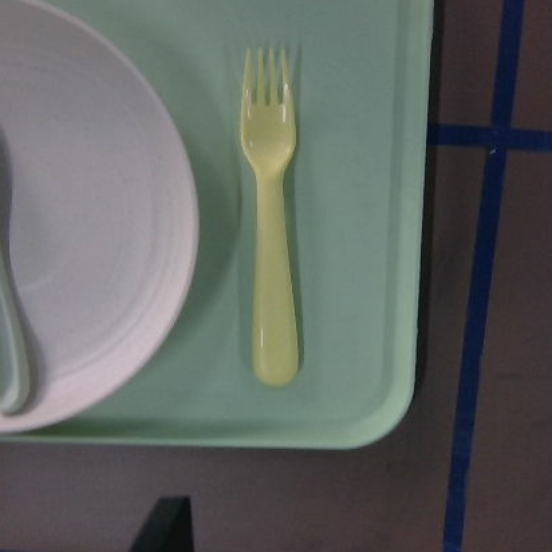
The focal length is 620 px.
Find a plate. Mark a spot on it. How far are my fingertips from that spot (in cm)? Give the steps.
Where the fingertips would meet: pixel (377, 508), depth ≈ 16.0 cm
Plate: pixel (97, 202), depth ≈ 29.4 cm
Ahead = object depth - fingertip depth = 29.4 - 16.0 = 13.4 cm
Right of the fingertips ≈ -12.2 cm
Down from the fingertips ≈ -9.6 cm
Distance = √(ahead² + right² + down²) = √(13.4² + (-12.2)² + (-9.6)²) = 20.5 cm
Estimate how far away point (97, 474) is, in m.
0.316
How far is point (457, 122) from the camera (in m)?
0.294
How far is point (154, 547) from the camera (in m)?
0.121
